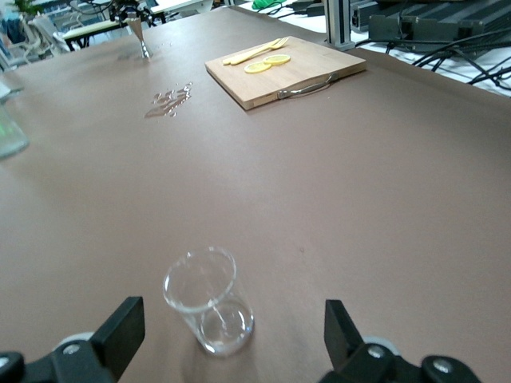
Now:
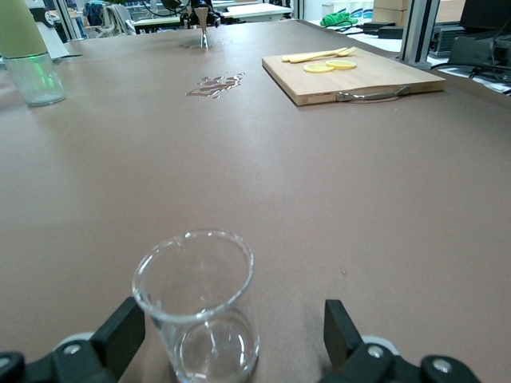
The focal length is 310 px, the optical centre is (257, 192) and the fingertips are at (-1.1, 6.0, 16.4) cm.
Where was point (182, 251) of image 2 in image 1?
[187, 266]
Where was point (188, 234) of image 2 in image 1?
[188, 254]
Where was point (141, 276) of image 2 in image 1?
[167, 289]
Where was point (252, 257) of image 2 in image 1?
[234, 260]
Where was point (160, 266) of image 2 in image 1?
[176, 280]
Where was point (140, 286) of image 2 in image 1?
[168, 295]
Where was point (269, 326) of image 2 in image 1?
[257, 300]
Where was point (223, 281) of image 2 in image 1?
[218, 277]
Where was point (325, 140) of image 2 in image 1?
[274, 140]
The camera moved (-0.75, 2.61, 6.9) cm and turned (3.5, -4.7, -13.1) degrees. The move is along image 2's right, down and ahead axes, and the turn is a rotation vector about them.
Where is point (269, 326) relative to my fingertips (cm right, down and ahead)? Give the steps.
In image 1: (257, 300)
Lens distortion: small
Without the rotation = (257, 300) rotated by (-3.5, 4.7, 13.1) degrees = (255, 322)
Disparity in x = 255 - 269 = -14 px
Pixels from centre = 255 - 257 = -2 px
Depth = (focal length * move right - pixels from centre * move ahead) / disparity = (310 * (-0.75) - (-2) * 6.9) / (-14) = (-232.5 - (-13.8)) / (-14) = -218.7 / (-14) = 15.6 cm
Right of the camera = (x - centre x) * depth / focal length = (269 - 257) * 15.6 / 310 = 0.6 cm
Down from the camera = (y - centre y) * depth / focal length = (326 - 192) * 15.6 / 310 = 6.7 cm
Offset = (right, down, depth) - fingertips = (0.6, 6.7, 15.6) - (-1.1, 6.0, 16.4) = (1.7, 0.7, -0.8) cm
Between the fingers? yes
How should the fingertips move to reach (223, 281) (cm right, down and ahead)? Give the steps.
In image 1: (218, 277)
Lens distortion: small
Without the rotation = (218, 277) rotated by (-3.5, 4.7, 13.1) degrees = (222, 288)
Disparity in y = 288 - 281 = 7 px, too small to triangulate
Depth ~ 18.8 cm
Right of the camera = (x - centre x) * depth / focal length = (223 - 257) * 18.8 / 310 = -2.1 cm
Down from the camera = (y - centre y) * depth / focal length = (281 - 192) * 18.8 / 310 = 5.4 cm
Offset = (right, down, depth) - fingertips = (-2.1, 5.4, 18.8) - (-1.1, 6.0, 16.4) = (-1.0, -0.6, 2.4) cm
Between the fingers? no
